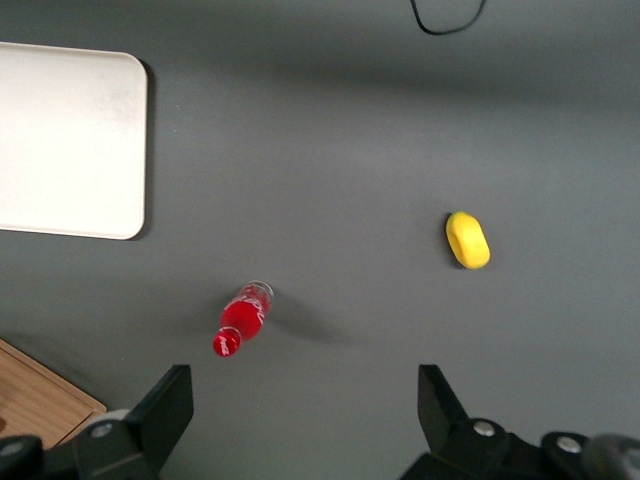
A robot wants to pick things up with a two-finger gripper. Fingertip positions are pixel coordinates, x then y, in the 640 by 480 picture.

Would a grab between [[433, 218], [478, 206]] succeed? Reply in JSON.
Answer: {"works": false, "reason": "slips"}

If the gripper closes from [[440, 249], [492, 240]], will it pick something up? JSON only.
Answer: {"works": true}

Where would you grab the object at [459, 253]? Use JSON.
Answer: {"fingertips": [[442, 250], [487, 234]]}

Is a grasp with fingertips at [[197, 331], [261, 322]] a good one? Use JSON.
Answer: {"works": true}

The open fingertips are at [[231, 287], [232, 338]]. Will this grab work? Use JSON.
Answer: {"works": false, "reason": "finger_hits_object"}

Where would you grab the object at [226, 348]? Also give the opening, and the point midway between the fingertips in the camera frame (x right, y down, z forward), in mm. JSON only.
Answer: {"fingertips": [[212, 324], [249, 346]], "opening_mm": 49, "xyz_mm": [-108, 110, 444]}

